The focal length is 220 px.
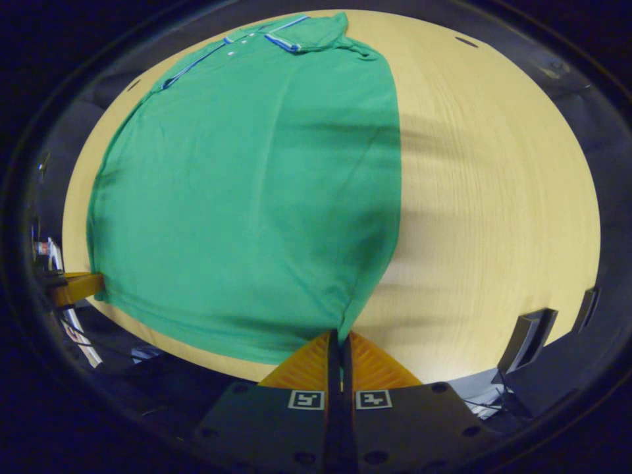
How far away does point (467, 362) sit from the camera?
113 millimetres

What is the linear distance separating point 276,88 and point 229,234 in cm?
14.6

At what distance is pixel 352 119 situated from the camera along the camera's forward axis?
0.428ft

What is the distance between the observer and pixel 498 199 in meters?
0.114

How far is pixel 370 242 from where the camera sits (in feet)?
0.416

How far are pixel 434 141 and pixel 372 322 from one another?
0.504 feet

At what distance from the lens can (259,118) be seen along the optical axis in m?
0.139

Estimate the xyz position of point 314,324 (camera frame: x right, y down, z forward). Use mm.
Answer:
(-2, 66, 130)

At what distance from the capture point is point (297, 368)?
86 millimetres

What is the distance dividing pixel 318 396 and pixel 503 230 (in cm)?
17.0

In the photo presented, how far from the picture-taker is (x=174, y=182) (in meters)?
0.148

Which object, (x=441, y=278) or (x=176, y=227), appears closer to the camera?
(x=441, y=278)

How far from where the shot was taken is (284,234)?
0.440ft

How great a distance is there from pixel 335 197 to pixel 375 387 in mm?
121

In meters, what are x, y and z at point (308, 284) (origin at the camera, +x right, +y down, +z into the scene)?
(-0.005, 0.034, 0.131)

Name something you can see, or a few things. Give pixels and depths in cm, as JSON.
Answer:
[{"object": "shirt", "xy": [259, 197], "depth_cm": 13.7}, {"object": "tabletop", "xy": [495, 197], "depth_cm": 11.4}]
